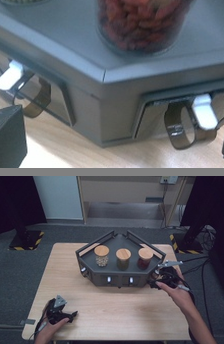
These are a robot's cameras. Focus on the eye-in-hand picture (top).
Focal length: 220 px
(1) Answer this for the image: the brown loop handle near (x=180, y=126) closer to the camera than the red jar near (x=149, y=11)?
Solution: no
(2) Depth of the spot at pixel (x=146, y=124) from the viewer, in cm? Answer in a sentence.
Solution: Measured from the camera, the spot at pixel (x=146, y=124) is 18.0cm away.
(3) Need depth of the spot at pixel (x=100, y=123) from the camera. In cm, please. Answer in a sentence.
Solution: The spot at pixel (x=100, y=123) is at a depth of 16.8cm.
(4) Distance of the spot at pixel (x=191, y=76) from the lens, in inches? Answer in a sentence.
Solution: The spot at pixel (x=191, y=76) sits 5.2in from the camera.
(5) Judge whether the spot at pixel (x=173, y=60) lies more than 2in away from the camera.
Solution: yes
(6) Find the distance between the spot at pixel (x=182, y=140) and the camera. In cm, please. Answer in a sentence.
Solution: The spot at pixel (x=182, y=140) sits 18.9cm from the camera.
